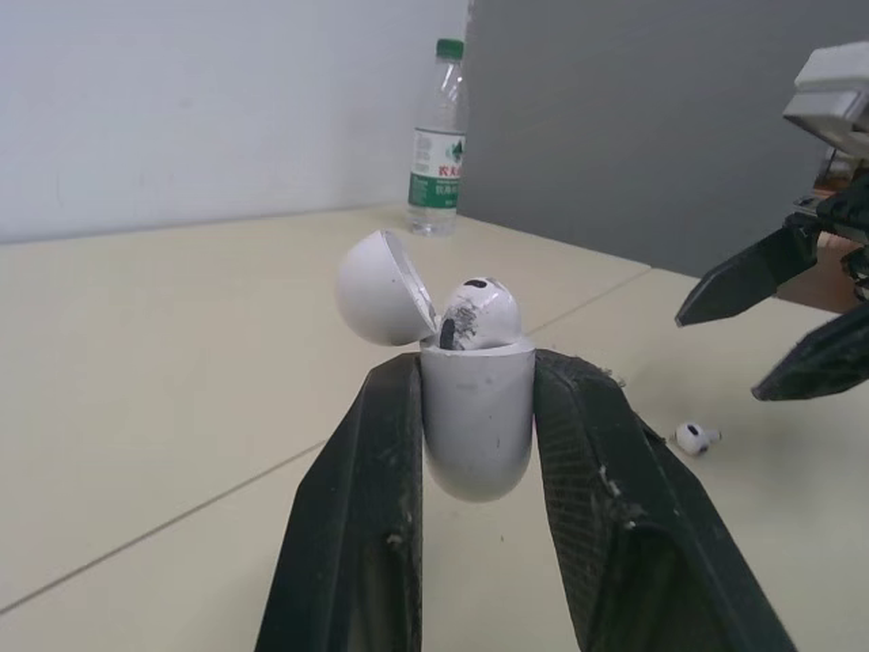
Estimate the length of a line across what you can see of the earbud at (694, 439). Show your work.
Real size ≈ 1.8 cm
Edge pixels: (675, 433), (709, 445)
Size in the image = √((709 − 675)² + (445 − 433)²) = 36 px
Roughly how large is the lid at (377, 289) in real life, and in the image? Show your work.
Real size ≈ 1.9 cm
Edge pixels: (355, 245), (405, 344)
Size in the image = √((405 − 355)² + (344 − 245)²) = 111 px
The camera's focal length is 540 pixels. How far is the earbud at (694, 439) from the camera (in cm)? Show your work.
Distance from the camera = focal length × real size ÷ size in the image = 540 × 1.8 ÷ 36 = 27.0 cm
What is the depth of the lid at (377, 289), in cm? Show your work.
Distance from the camera = focal length × real size ÷ size in the image = 540 × 1.9 ÷ 111 = 9.2 cm
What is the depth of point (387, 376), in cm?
8.4
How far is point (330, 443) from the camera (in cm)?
7.2
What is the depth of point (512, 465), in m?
0.091
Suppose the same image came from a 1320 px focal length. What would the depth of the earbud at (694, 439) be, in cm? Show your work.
Distance from the camera = focal length × real size ÷ size in the image = 1320 × 1.8 ÷ 36 = 66.0 cm
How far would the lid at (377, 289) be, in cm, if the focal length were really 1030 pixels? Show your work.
Distance from the camera = focal length × real size ÷ size in the image = 1030 × 1.9 ÷ 111 = 17.6 cm
